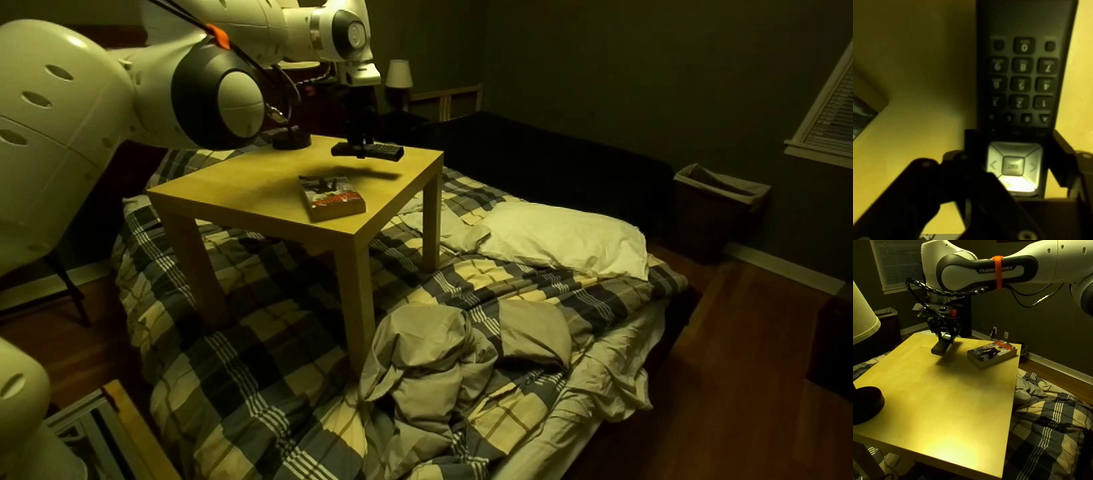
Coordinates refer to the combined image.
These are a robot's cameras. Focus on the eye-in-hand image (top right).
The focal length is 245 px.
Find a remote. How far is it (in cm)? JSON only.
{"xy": [1023, 80], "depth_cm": 12.6}
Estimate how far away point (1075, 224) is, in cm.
8.4
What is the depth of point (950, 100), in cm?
19.7
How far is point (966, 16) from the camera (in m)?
0.17
